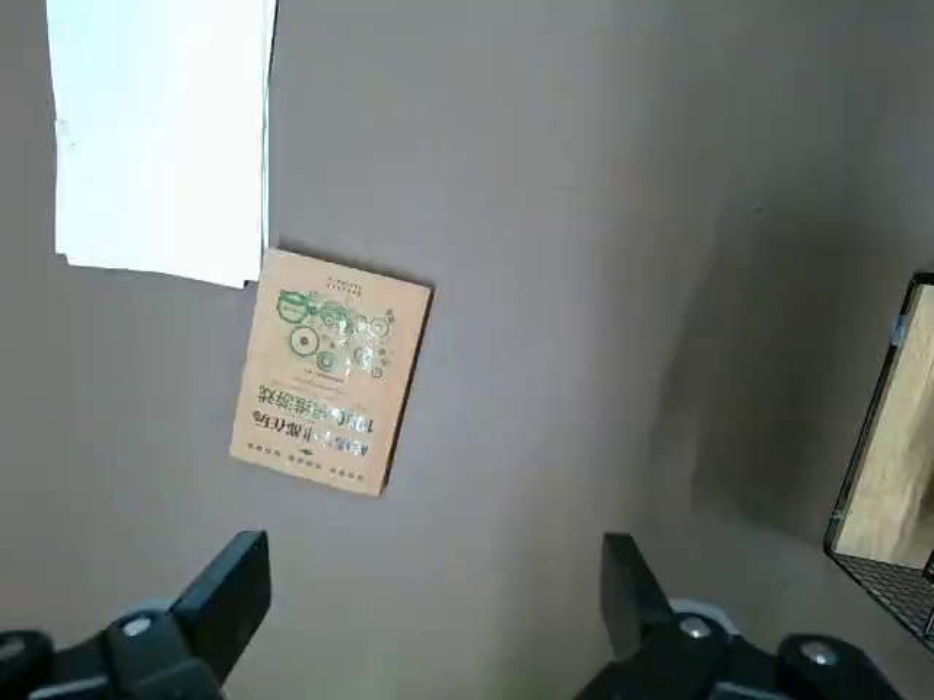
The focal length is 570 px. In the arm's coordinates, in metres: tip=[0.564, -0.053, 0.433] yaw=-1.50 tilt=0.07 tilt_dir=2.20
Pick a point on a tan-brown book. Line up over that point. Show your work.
Tan-brown book: at (336, 336)
Going straight down, the gripper lands at: (492, 339)
Gap right in the picture ≈ -0.160 m
Gap up in the picture ≈ 0.003 m
Picture right, in the arm's axes = (cos(yaw), sin(yaw)) = (cos(-1.50), sin(-1.50)) = (0.071, -0.997)
Picture up, in the arm's axes = (-sin(yaw), cos(yaw)) = (0.997, 0.071)
Move = gap right × picture right + gap up × picture up = -0.160 × (0.071, -0.997) + 0.003 × (0.997, 0.071) = (-0.008, 0.160) m
New position = tip + move = (0.564, -0.053) + (-0.008, 0.160) = (0.556, 0.107) m
Length of the move = √((-0.008)² + 0.160²) = 0.160 m
Lined up already (within 0.02 m)? 0.160 ≥ 0.02, so no
